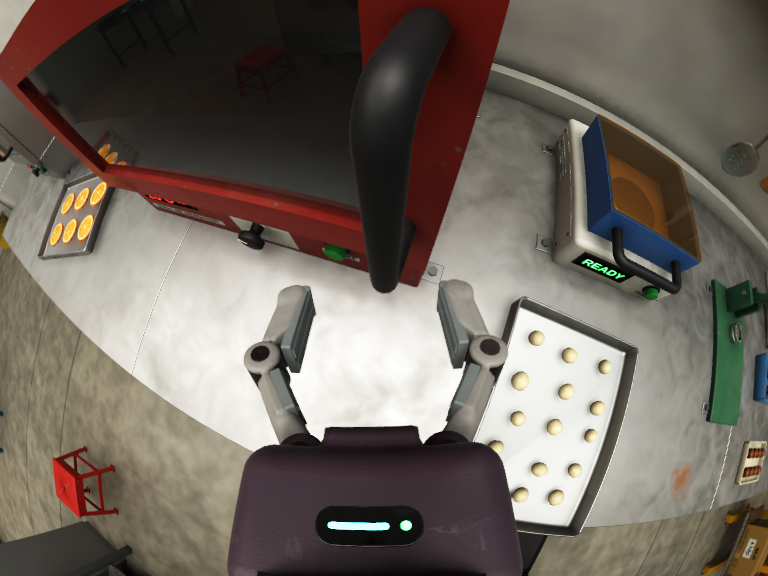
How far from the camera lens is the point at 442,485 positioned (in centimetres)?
4.7

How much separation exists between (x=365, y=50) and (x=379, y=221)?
0.06m

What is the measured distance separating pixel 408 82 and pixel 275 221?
211 mm

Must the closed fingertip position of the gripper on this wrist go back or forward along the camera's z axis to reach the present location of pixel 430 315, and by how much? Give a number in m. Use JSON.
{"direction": "forward", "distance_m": 0.221}

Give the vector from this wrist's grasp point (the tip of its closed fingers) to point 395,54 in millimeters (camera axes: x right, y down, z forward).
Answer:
(6, -53, -74)

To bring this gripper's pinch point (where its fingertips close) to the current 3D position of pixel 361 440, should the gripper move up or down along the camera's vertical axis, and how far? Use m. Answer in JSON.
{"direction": "down", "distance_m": 0.025}

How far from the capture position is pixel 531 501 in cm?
26.9

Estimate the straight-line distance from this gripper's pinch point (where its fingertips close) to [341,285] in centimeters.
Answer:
23.7

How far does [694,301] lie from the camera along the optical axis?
339 millimetres

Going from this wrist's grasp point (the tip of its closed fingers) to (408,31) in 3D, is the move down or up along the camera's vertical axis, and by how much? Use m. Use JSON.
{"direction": "up", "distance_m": 0.064}

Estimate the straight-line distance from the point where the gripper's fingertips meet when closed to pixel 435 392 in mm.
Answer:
232

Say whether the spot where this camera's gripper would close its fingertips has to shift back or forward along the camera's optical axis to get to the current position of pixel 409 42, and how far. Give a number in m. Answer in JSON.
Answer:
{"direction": "back", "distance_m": 0.073}

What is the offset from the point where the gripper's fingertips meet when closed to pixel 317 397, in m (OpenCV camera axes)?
(-0.070, 0.114, 0.195)

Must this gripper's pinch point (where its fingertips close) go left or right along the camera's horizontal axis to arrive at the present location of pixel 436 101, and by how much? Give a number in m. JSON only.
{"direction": "right", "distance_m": 0.021}

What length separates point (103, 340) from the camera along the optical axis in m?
0.33

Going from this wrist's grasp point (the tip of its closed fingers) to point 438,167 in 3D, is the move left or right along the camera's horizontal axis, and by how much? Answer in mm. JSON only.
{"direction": "right", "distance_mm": 27}

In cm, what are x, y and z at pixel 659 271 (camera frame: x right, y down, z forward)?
(36.6, -2.2, 28.2)

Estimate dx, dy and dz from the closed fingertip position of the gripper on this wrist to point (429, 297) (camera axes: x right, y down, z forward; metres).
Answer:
(0.056, 0.003, 0.227)

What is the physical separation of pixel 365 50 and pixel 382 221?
2.23 inches

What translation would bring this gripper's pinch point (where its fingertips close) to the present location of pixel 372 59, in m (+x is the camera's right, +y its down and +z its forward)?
(0.001, -0.053, -0.072)
